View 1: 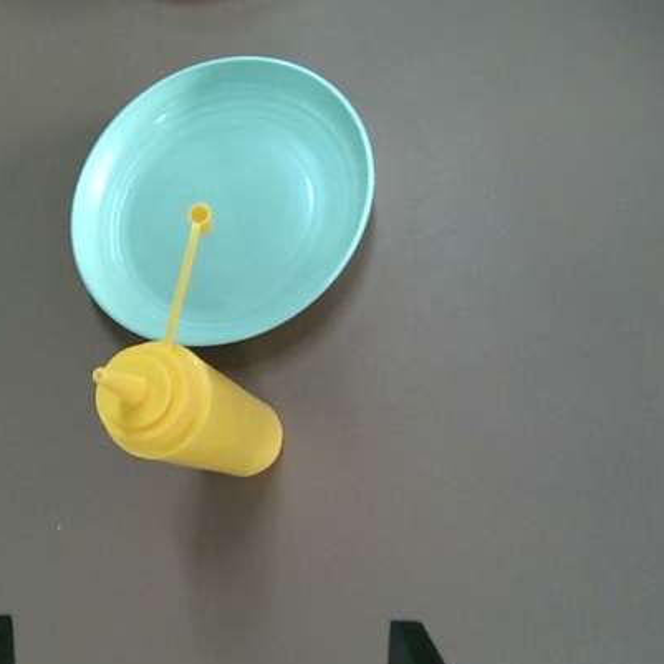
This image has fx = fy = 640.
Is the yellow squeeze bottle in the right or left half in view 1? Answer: left
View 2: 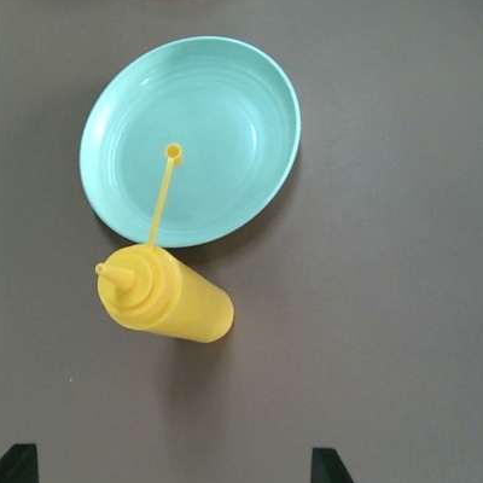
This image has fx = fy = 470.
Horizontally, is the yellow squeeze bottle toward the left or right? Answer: left
